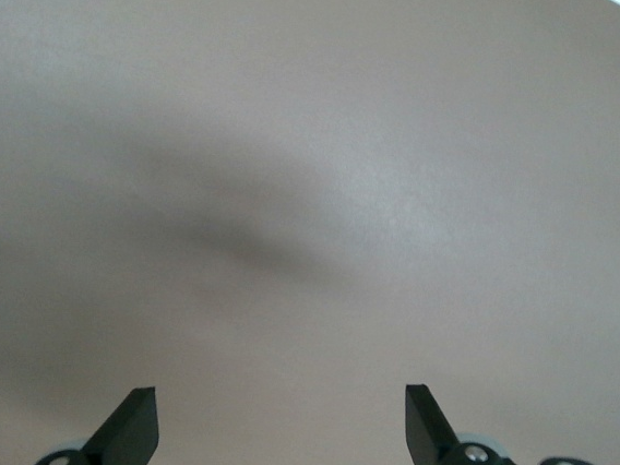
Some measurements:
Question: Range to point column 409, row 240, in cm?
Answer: 36.0 cm

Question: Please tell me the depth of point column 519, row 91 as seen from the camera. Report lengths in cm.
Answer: 34.6 cm

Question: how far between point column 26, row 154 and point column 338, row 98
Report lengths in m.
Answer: 0.263 m

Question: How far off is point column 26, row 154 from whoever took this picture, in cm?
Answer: 35.0 cm

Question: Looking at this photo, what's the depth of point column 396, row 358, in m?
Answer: 0.373 m

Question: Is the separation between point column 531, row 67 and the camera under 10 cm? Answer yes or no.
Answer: no

